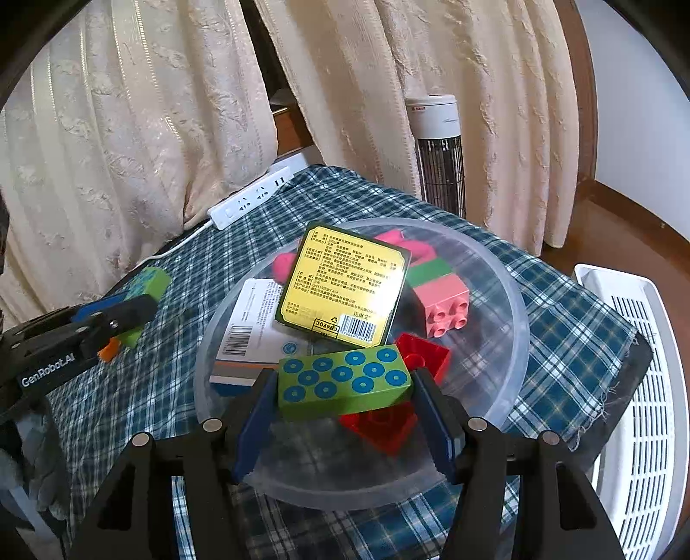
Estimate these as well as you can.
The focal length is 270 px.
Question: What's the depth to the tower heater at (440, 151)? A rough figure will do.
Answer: 50 cm.

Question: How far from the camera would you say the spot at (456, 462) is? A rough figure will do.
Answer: 6 cm.

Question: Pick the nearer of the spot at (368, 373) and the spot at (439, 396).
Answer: The spot at (439, 396).

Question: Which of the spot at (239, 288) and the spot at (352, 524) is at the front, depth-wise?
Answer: The spot at (352, 524).

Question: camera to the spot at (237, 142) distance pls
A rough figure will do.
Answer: 36 cm.

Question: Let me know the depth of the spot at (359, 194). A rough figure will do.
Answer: 36 cm.

